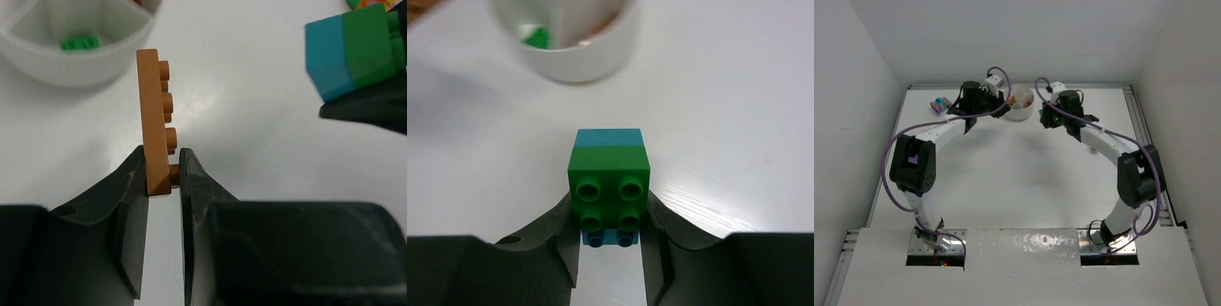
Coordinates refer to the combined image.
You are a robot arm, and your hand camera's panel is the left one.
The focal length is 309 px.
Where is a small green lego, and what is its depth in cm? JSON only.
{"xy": [80, 42], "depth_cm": 26.3}
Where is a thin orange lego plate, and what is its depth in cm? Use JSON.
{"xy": [152, 112], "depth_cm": 13.4}
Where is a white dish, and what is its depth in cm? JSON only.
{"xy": [64, 69], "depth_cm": 23.5}
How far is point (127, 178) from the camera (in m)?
0.102
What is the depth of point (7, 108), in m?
0.276
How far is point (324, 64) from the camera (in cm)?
15.8
